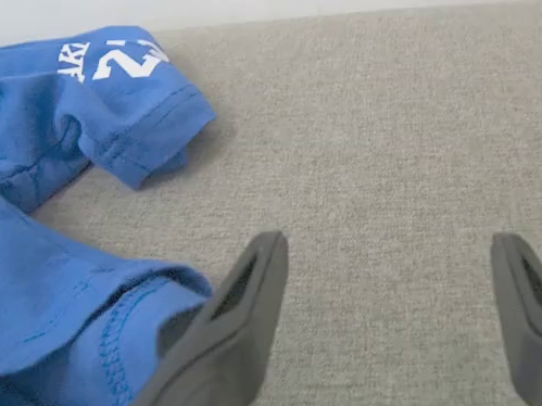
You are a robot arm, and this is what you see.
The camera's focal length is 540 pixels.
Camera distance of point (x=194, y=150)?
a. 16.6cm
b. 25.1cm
b
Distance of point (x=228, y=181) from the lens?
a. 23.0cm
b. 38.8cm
a
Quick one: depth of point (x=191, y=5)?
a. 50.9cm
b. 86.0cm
a
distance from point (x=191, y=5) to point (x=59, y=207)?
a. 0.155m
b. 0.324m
b
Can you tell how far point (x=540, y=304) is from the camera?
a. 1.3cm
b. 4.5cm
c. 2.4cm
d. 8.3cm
d
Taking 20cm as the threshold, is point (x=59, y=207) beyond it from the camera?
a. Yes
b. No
a
